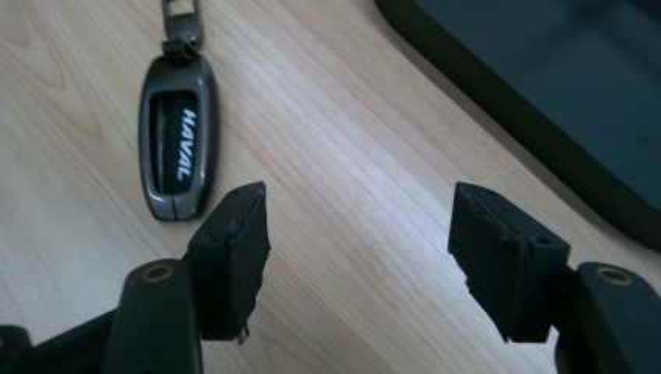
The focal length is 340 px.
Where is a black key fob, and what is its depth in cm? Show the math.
Location: (180, 116)
Edge pixels: (179, 59), (179, 218)
Size in pixels = 218 - 59 = 159 px
Actual size ≈ 8.3 cm
Depth = focal length · actual size / size in pixels = 340 · 8.3 / 159 = 17.7 cm
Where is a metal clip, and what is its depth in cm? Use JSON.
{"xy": [184, 31], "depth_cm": 19.1}
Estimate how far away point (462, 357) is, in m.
0.161
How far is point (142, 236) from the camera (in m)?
0.175
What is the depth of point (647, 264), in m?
0.169
